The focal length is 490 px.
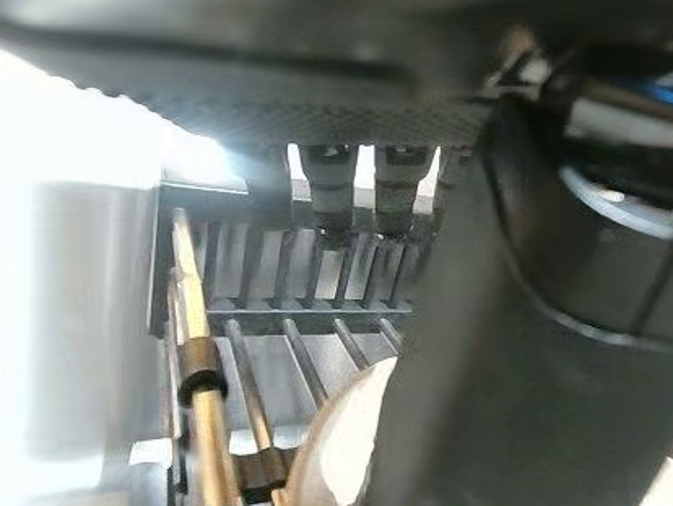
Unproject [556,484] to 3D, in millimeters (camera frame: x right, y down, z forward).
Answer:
(25, 26, 53)

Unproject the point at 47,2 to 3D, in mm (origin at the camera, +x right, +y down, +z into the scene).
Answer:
(-26, -23, 51)

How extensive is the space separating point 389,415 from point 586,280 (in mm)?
38

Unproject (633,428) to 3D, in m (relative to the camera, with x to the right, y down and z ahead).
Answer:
(0.030, 0.018, 0.048)

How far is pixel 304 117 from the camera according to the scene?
6.5 cm

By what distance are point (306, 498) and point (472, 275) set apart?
2.56 inches

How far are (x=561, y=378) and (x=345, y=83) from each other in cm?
3.8

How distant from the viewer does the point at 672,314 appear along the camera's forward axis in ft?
0.14

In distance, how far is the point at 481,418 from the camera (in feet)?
0.17

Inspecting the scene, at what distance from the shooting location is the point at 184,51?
54 mm

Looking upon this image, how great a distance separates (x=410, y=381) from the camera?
64 mm

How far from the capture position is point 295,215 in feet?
0.70

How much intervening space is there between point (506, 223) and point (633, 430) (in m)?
0.03

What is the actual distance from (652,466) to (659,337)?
1.8 cm

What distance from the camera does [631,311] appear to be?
0.04 m

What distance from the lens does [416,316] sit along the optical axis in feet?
0.21

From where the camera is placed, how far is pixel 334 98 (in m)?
0.06
